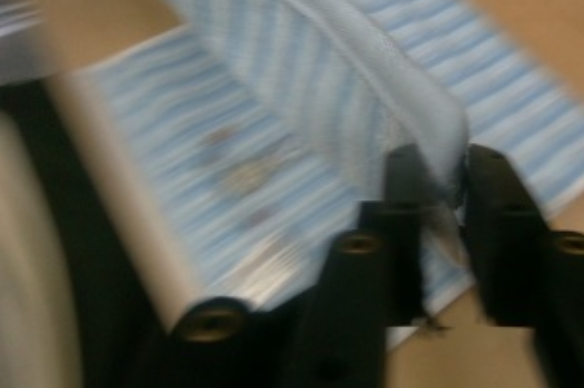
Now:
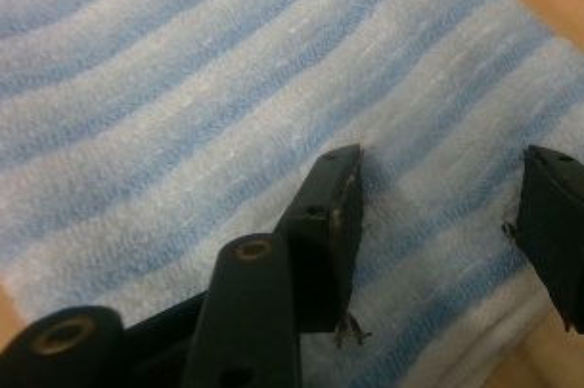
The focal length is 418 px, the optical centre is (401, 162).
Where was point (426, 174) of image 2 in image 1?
[543, 116]
